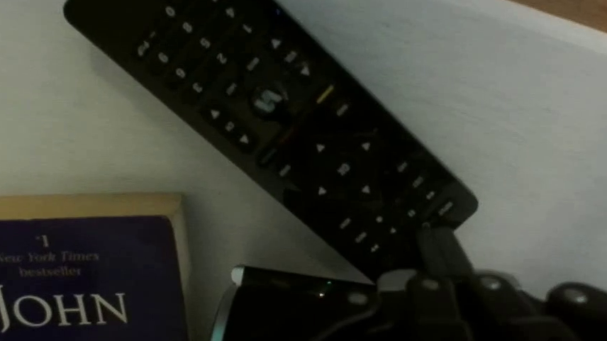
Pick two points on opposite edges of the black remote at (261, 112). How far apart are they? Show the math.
Physical size ~ 5.3 cm
Opposite edges: (225, 154), (319, 45)
Size in pixels = sqrt((319 - 225)**2 + (154 - 45)**2) = 144 px
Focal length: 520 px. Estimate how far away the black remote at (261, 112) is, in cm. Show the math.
Distance = focal length * physical size / size in pixels = 520 * 5.3 / 144 = 19.1 cm
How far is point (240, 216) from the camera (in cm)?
23.4
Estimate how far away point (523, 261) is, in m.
0.24
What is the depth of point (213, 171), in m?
0.23
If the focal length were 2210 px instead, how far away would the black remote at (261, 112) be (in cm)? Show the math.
Distance = focal length * physical size / size in pixels = 2210 * 5.3 / 144 = 81.3 cm
